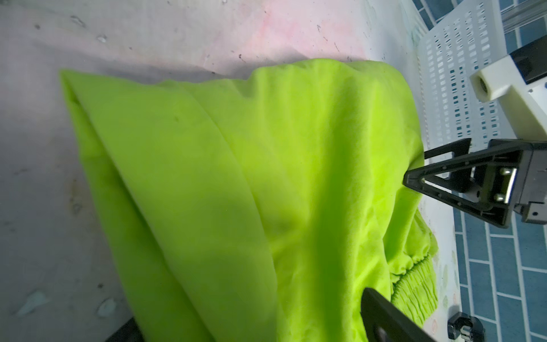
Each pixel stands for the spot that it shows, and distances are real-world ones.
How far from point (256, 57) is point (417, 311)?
0.315m

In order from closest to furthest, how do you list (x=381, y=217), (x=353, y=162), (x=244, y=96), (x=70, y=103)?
1. (x=70, y=103)
2. (x=244, y=96)
3. (x=353, y=162)
4. (x=381, y=217)

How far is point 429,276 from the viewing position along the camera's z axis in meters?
0.257

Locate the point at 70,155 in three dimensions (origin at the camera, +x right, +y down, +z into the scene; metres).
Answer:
(-0.082, -0.012, 0.080)

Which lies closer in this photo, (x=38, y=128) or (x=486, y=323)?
(x=38, y=128)

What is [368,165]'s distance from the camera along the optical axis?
0.150 meters

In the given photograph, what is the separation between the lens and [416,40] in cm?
40.5

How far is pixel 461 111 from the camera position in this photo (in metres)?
0.346

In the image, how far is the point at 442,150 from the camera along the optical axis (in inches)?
9.55

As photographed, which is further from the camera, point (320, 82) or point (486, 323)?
point (486, 323)

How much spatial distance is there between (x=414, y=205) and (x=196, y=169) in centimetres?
23.8

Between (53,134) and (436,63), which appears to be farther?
(436,63)

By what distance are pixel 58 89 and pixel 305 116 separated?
12.8 cm

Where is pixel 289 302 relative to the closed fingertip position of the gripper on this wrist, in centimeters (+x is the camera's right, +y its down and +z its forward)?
(1.5, 1.6, 2.2)

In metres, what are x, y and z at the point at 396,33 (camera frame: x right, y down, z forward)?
(0.224, -0.246, 0.333)

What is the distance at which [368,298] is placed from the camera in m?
0.085

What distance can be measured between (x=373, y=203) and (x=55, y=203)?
214mm

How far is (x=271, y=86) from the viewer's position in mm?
124

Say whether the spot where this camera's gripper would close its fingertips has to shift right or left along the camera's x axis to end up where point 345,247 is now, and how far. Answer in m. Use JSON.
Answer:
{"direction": "right", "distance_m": 0.055}

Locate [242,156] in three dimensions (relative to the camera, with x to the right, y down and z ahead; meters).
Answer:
(-0.014, -0.014, 0.104)

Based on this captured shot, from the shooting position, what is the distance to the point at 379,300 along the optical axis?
0.080 m

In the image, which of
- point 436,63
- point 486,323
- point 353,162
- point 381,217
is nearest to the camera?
point 353,162

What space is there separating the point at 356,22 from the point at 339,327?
0.311 meters

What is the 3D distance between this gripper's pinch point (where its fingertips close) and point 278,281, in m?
0.023

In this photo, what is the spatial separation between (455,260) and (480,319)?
14.3cm

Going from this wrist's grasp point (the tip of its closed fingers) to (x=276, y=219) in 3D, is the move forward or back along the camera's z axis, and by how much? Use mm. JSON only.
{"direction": "forward", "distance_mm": 22}

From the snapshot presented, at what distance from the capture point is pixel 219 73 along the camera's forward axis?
123 mm
